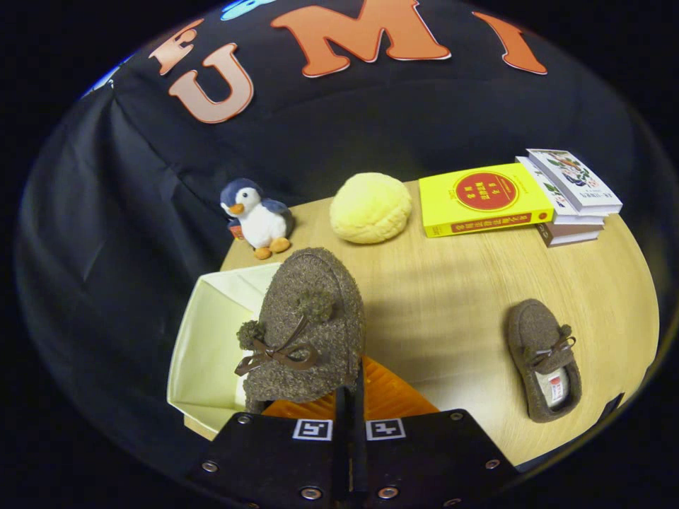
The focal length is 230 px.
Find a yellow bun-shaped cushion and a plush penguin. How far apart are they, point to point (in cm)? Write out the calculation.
Yellow bun-shaped cushion: at (370, 207), depth ~ 40.5 cm
Plush penguin: at (264, 216), depth ~ 50.8 cm
Offset in the image plane ~ 24.0 cm
Depth offset = 50.8 - 40.5 = 10.3 cm
Total distance = sqrt(offset in the image plane**2 + depth offset**2) = sqrt(24.0**2 + 10.3**2) = 26.1 cm
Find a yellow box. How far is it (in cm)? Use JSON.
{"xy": [484, 199], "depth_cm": 38.7}
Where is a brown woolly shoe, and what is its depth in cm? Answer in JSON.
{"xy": [540, 341], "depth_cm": 20.4}
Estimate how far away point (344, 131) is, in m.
0.523
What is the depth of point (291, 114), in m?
0.487
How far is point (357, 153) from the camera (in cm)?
57.9
